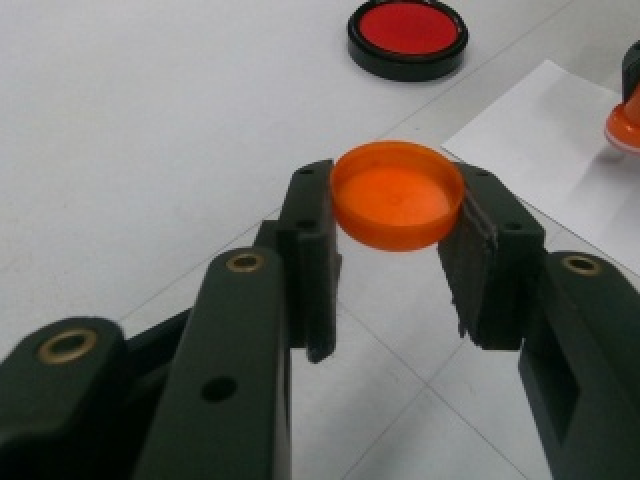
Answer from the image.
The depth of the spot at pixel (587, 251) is 0.171m.
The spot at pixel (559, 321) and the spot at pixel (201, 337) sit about 0.055m from each other.
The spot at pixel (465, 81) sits 0.235m from the camera.
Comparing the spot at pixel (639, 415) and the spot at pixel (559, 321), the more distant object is the spot at pixel (559, 321).
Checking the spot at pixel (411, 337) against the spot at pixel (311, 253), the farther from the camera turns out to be the spot at pixel (411, 337).
